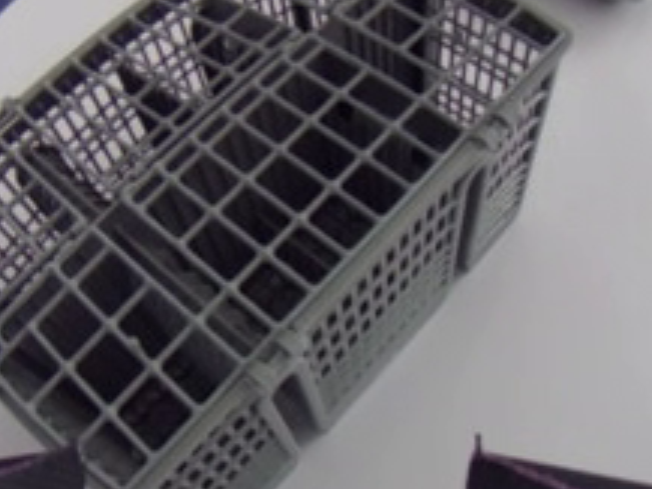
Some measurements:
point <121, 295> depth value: 20 centimeters.
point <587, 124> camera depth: 36 centimeters.
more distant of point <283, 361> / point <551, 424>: Point <551, 424>.
